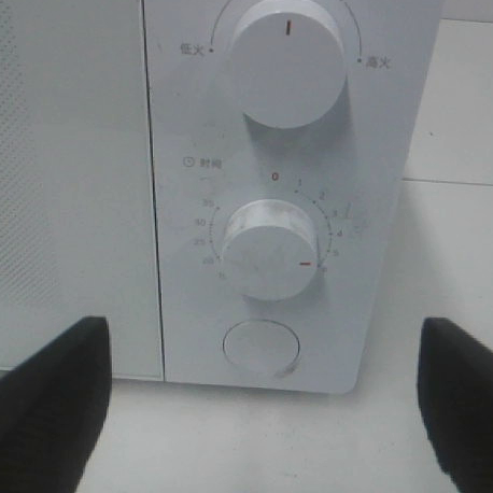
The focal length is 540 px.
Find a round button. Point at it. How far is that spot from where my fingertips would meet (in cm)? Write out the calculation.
Where the fingertips would meet: at (267, 353), depth ≈ 12.0 cm
Round button: at (262, 348), depth ≈ 25.1 cm
Ahead = object depth − fingertip depth = 25.1 − 12.0 = 13.1 cm
Right of the fingertips ≈ -0.2 cm
Down from the fingertips ≈ 3.1 cm
Distance = √(ahead² + right² + down²) = √(13.1² + (-0.2)² + 3.1²) = 13.5 cm
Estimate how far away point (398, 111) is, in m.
0.186
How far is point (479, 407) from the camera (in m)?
0.094
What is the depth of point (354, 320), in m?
0.240
